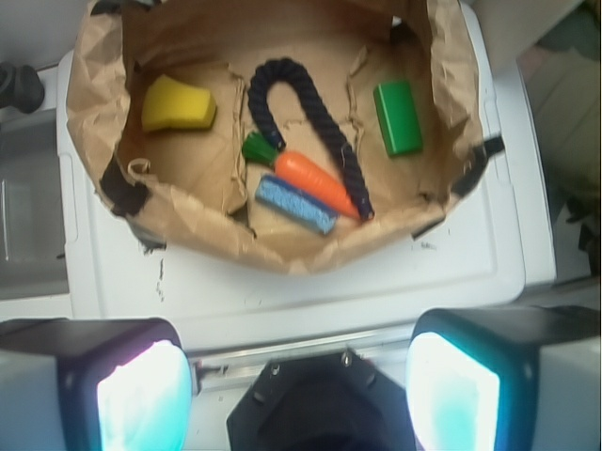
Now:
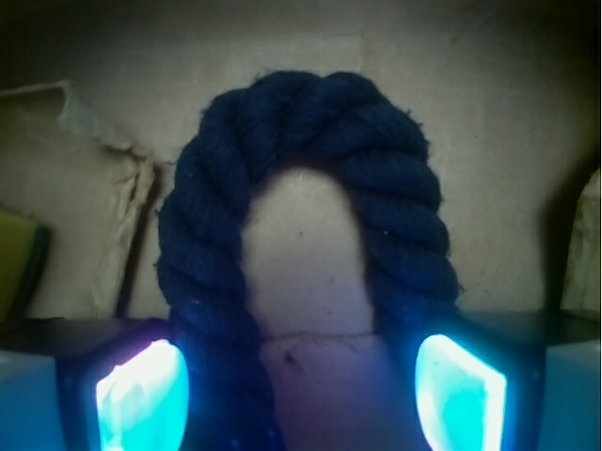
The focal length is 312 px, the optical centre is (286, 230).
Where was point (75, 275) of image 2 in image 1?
[227, 111]
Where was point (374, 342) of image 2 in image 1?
[305, 120]
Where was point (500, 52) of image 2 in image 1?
[331, 43]
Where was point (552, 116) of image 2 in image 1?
[348, 58]
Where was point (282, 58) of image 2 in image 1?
[274, 52]
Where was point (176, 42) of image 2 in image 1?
[246, 51]
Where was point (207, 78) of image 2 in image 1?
[255, 59]
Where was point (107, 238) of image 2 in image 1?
[235, 100]
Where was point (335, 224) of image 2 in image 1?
[291, 92]
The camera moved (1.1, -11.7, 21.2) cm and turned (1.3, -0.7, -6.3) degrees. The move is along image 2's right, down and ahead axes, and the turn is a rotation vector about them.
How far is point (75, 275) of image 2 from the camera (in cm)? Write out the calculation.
In image 1: (227, 111)
Lens distortion: too large to triangulate
Depth by eye: about 6.9 cm
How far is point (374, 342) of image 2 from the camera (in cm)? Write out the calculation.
In image 1: (305, 120)
Lens distortion: small
Corrected for the turn = (305, 120) rotated by (-1.3, 0.7, 6.3) degrees = (320, 131)
Parallax in y = 131 - 342 = -211 px
Pixels from centre = 131 - 230 = -99 px
Depth = (focal length * move down - pixels from centre * move ahead) / parallax = (312 * (-11.7) - (-99) * 21.2) / (-211) = (-3650.4 - (-2098.8)) / (-211) = -1551.6 / (-211) = 7.4 cm
